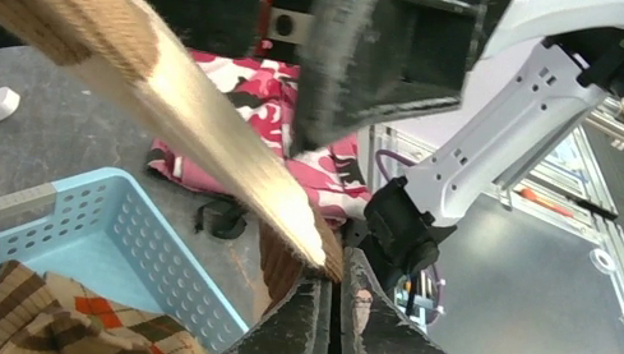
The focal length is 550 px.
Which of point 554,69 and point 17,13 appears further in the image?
point 554,69

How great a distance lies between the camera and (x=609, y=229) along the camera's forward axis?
3.277 feet

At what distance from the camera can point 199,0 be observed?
0.506 feet

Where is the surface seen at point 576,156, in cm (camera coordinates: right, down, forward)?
(56.4, -4.4, 114.4)

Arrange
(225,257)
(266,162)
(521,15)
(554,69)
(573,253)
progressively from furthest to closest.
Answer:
(573,253), (225,257), (554,69), (521,15), (266,162)

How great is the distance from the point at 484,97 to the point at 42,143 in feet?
2.00

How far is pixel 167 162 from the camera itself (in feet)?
2.03

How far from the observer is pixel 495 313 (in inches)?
28.05

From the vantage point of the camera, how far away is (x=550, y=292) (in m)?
0.80

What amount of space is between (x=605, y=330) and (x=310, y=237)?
837 millimetres

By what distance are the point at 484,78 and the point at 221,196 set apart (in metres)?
0.44

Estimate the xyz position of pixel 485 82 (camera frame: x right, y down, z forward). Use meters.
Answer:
(0.265, -0.144, 0.827)

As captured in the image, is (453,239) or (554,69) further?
(453,239)

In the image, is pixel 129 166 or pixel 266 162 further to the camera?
pixel 129 166

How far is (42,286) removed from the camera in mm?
420

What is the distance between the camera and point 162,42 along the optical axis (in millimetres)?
83

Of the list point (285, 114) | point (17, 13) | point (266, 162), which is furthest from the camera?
point (285, 114)

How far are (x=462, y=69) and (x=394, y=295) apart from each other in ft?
1.76

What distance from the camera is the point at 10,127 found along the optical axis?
1.927 ft

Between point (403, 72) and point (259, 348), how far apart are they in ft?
0.26

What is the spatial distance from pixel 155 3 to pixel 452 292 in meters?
0.62

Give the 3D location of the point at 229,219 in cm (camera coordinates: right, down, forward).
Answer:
(-9.0, 4.7, 61.4)

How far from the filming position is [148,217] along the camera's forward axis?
0.49 metres
